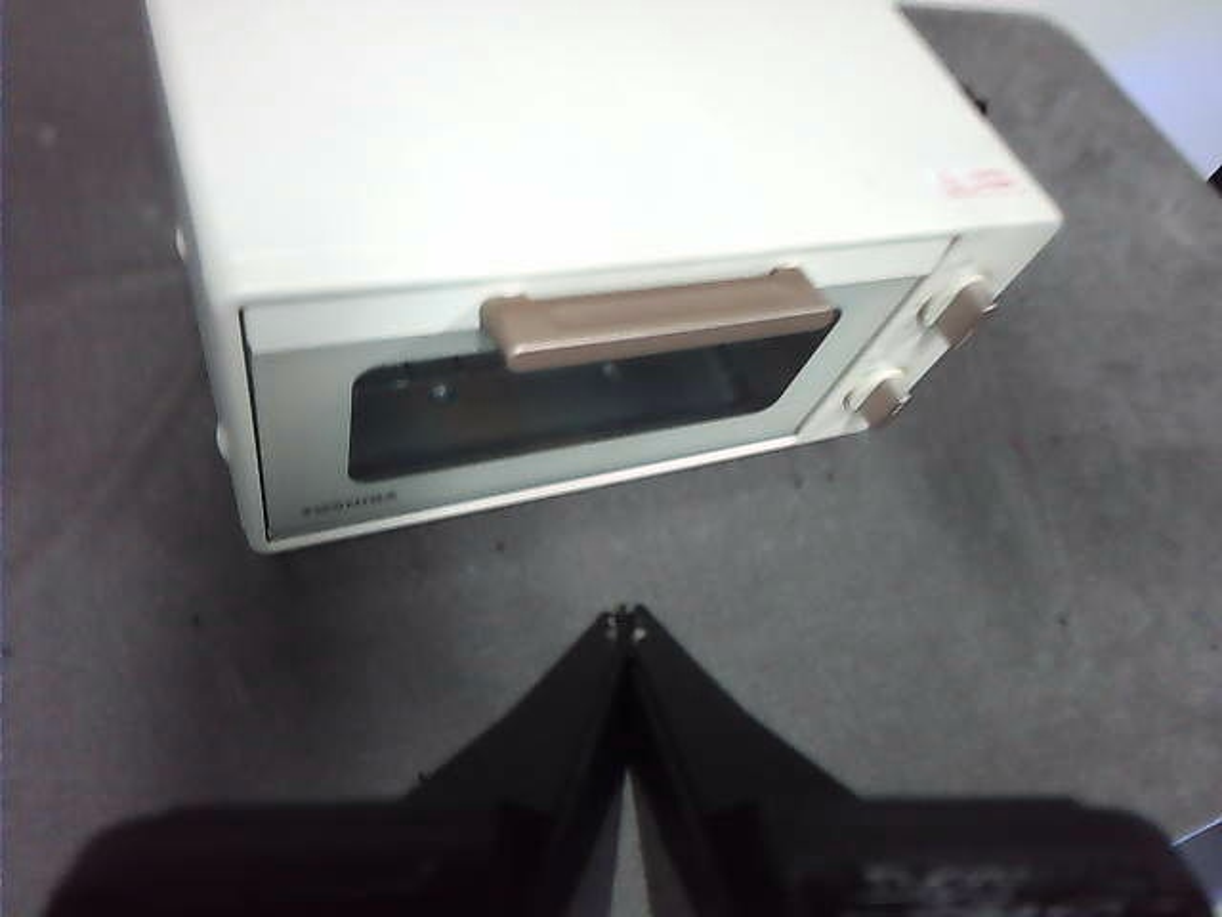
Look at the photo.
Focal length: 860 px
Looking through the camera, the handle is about 30 centimeters away.
